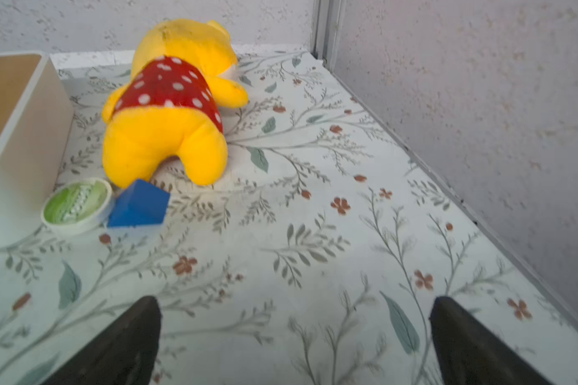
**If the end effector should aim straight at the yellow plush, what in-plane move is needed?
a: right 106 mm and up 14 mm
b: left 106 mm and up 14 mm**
b

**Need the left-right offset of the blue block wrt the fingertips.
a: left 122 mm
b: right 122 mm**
a

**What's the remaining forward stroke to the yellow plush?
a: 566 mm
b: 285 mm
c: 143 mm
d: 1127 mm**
c

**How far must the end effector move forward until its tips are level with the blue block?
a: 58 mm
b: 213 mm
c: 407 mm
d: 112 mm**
d

